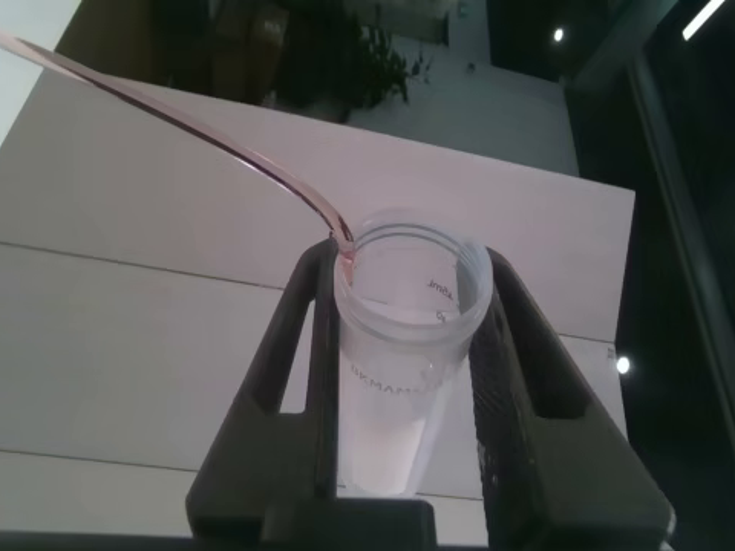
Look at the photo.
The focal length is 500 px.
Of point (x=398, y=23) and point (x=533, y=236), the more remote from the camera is point (x=398, y=23).
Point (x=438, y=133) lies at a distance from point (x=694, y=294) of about 6.7 feet.
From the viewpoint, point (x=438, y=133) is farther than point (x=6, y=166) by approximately 9.0 feet.
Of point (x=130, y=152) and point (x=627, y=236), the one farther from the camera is point (x=627, y=236).
